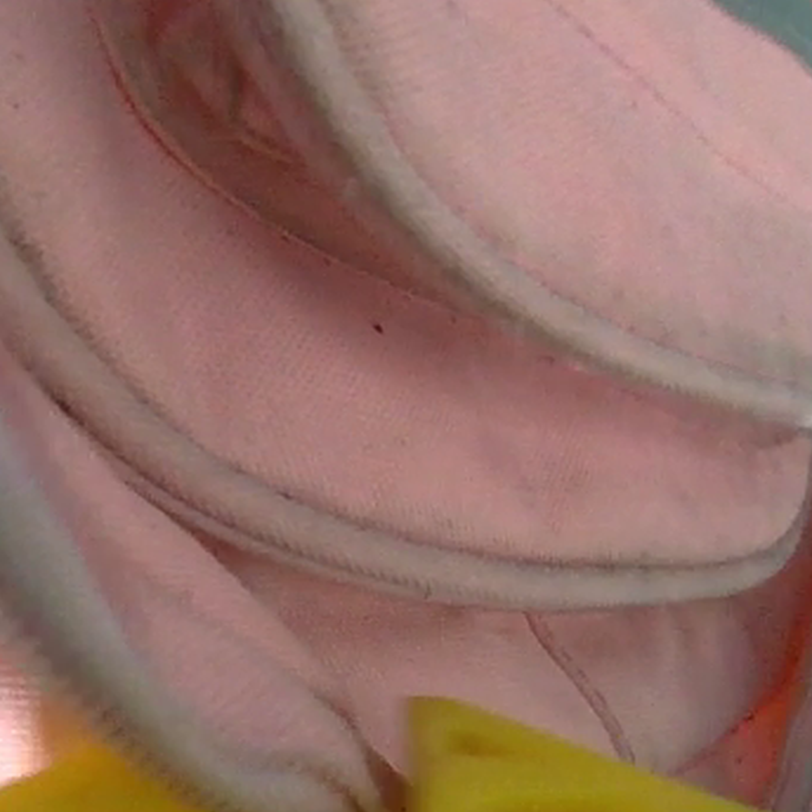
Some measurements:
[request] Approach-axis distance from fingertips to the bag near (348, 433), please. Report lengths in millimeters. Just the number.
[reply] 23
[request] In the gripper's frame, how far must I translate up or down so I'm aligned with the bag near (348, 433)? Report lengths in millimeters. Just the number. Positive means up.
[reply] 23
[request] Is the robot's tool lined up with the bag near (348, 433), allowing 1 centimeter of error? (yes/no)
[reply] no
